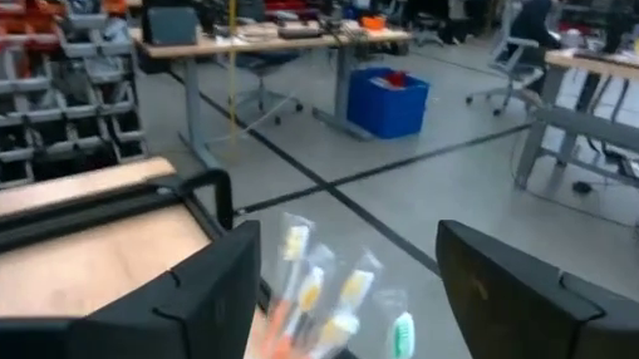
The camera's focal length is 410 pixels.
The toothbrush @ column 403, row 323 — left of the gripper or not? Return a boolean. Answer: false
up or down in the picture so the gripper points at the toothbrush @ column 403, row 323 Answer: down
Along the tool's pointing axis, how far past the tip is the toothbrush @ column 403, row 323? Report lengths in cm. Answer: 12.5
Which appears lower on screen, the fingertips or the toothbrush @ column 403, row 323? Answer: the toothbrush @ column 403, row 323
